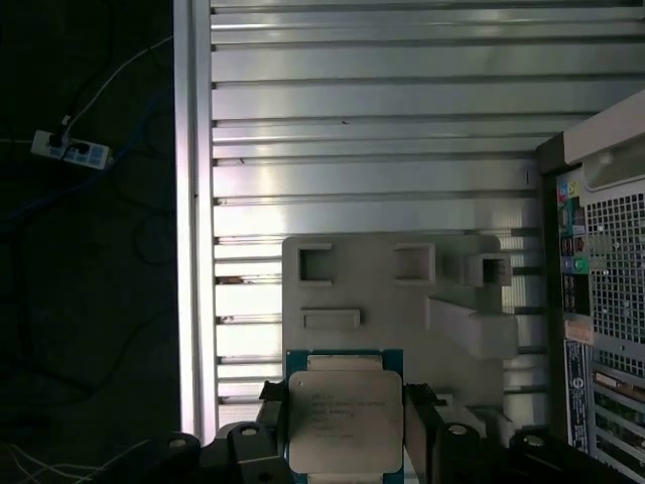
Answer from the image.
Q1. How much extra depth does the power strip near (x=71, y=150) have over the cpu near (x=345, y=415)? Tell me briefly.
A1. Depth difference is 106.4 cm.

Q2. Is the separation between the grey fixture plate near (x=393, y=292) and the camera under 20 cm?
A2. no

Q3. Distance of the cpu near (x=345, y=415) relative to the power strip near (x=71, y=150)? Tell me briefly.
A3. The distance is about 136.5 cm.

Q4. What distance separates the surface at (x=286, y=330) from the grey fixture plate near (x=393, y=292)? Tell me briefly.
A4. Roughly 11.1 cm in a straight line.

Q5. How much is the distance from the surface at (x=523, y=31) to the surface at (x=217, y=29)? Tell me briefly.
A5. Somewhere around 31.9 cm.

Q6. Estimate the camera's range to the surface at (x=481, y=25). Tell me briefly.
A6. Roughly 41.1 cm from the viewpoint.

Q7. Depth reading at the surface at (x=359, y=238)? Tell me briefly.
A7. It's about 39.6 cm away.

